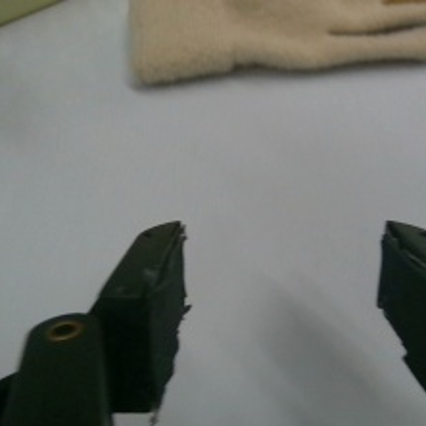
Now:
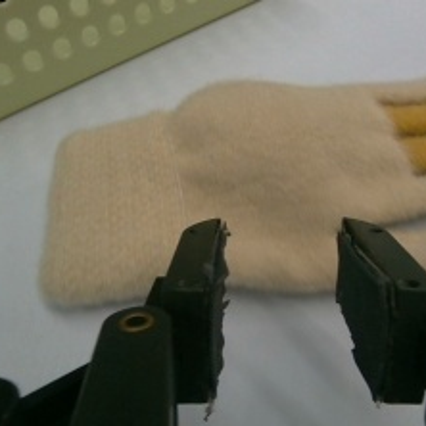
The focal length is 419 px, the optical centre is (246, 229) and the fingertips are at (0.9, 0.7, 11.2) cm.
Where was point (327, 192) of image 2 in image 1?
[323, 8]
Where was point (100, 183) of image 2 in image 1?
[167, 6]
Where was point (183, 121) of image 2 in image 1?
out of view
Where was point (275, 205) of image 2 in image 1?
[288, 16]
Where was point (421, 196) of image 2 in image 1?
[387, 14]
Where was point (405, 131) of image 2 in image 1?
out of view
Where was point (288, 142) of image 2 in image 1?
out of view
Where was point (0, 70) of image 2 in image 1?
out of view
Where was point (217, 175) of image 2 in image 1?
out of view
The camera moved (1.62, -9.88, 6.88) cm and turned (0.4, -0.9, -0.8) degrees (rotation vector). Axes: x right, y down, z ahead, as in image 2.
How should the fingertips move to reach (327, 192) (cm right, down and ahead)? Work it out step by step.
Match in image 1: (323, 8)
Lens distortion: small
Without the rotation = (323, 8) rotated by (-0.4, 0.9, 0.8) degrees = (333, 12)
Parallax in y = 12 − 192 = -180 px
Pixels from centre = 12 − 229 = -217 px
Depth = (focal length × move down − pixels from centre × move ahead) ÷ parallax = (419 × (-9.88) − (-217) × 6.88) ÷ (-180) = (-4139.72 − (-1492.96)) ÷ (-180) = -2646.76 ÷ (-180) = 14.7 cm
Right of the camera = (x − centre x) × depth ÷ focal length = (327 − 246) × 14.7 ÷ 419 = 2.8 cm
Down from the camera = (y − centre y) × depth ÷ focal length = (192 − 229) × 14.7 ÷ 419 = -1.3 cm
Offset = (right, down, depth) − fingertips = (2.8, -1.3, 14.7) − (0.9, 0.7, 11.2) = (1.9, -2.0, 3.5) cm
Would closing now pinch that exact spot? no
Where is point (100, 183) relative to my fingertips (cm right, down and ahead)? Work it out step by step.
Match in image 1: (167, 6)
Lens distortion: small
Without the rotation = (167, 6) rotated by (-0.4, 0.9, 0.8) degrees = (177, 9)
Parallax in y = 9 − 183 = -174 px
Pixels from centre = 9 − 229 = -220 px
Depth = (focal length × move down − pixels from centre × move ahead) ÷ parallax = (419 × (-9.88) − (-220) × 6.88) ÷ (-174) = (-4139.72 − (-1513.6)) ÷ (-174) = -2626.12 ÷ (-174) = 15.1 cm
Right of the camera = (x − centre x) × depth ÷ focal length = (100 − 246) × 15.1 ÷ 419 = -5.3 cm
Down from the camera = (y − centre y) × depth ÷ focal length = (183 − 229) × 15.1 ÷ 419 = -1.7 cm
Offset = (right, down, depth) − fingertips = (-5.3, -1.7, 15.1) − (0.9, 0.7, 11.2) = (-6.2, -2.4, 3.9) cm
Would closing now pinch that exact spot? no
